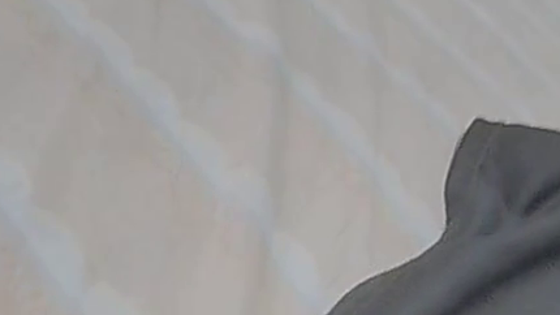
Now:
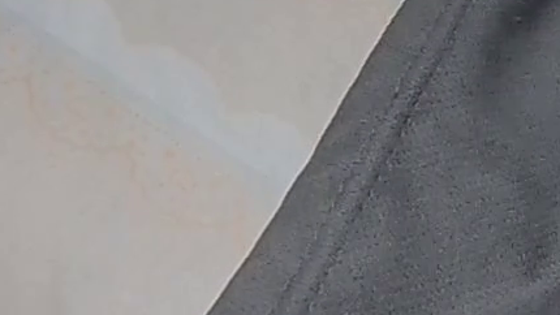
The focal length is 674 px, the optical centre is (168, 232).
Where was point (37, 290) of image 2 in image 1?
out of view
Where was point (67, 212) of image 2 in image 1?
out of view
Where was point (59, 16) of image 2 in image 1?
out of view
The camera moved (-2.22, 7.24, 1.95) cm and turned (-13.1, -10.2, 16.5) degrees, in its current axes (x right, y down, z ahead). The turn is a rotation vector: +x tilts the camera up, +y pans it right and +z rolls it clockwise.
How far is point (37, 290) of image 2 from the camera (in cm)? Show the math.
Match in image 1: out of view, so can't triangulate
Estimated depth ≈ 14.3 cm
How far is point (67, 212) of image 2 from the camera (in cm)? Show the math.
Match in image 1: out of view, so can't triangulate
Estimated depth ≈ 14.5 cm
